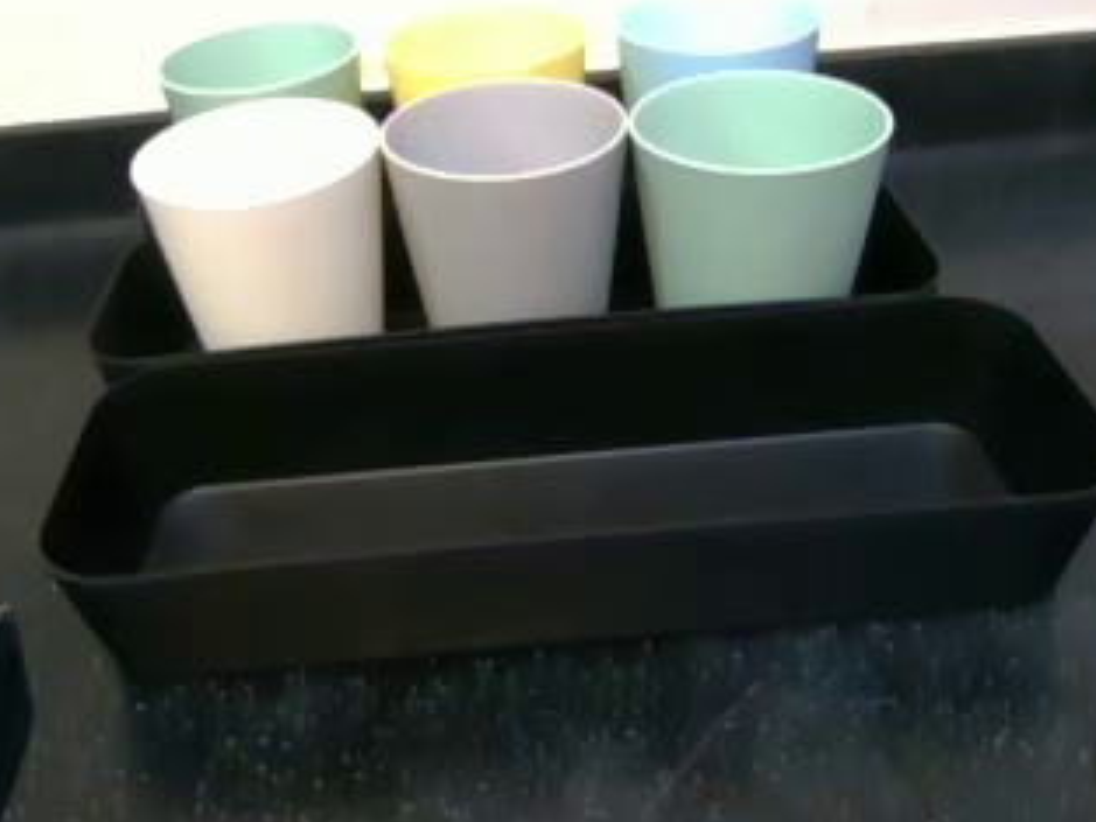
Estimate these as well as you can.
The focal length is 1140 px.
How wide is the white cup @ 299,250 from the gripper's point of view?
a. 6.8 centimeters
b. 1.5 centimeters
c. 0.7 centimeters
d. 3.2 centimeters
a
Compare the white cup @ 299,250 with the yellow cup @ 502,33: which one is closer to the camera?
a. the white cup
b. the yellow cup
a
